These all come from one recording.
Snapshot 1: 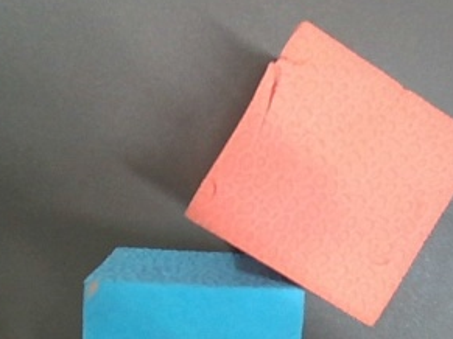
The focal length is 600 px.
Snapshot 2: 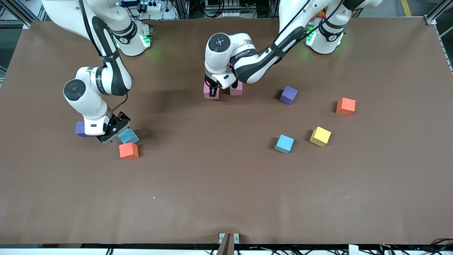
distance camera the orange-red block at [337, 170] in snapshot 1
About 15.8 centimeters.
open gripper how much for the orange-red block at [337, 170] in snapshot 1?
About 5.9 centimeters.
